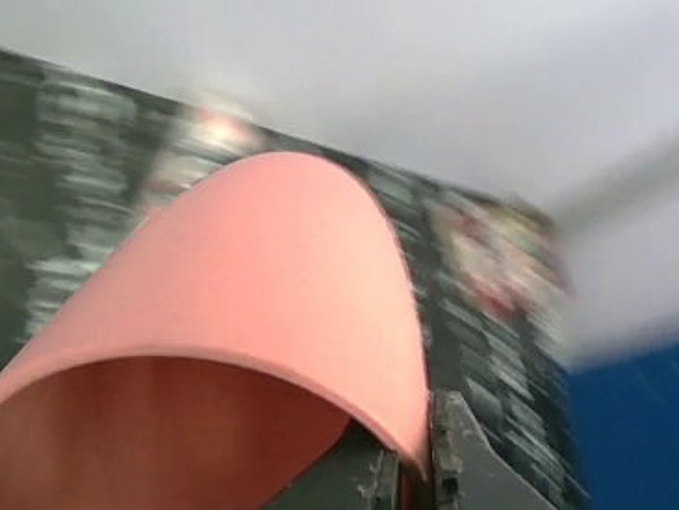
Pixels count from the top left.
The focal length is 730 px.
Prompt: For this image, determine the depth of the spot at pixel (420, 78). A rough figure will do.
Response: The camera sees the spot at pixel (420, 78) at a depth of 73 cm.

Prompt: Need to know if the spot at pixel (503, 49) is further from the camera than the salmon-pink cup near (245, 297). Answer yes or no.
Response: Yes

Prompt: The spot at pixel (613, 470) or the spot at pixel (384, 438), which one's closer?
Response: Between the spot at pixel (384, 438) and the spot at pixel (613, 470), the one closer to the camera is the spot at pixel (384, 438).

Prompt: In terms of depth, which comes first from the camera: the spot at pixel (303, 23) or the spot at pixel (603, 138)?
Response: Of the spot at pixel (303, 23) and the spot at pixel (603, 138), the shallower in depth is the spot at pixel (303, 23).

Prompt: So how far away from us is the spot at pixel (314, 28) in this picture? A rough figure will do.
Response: From the viewpoint of this photo, the spot at pixel (314, 28) is 66 cm away.

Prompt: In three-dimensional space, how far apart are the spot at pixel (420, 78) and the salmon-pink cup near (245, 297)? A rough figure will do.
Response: A string stretched from the spot at pixel (420, 78) to the salmon-pink cup near (245, 297) would measure 66 cm.

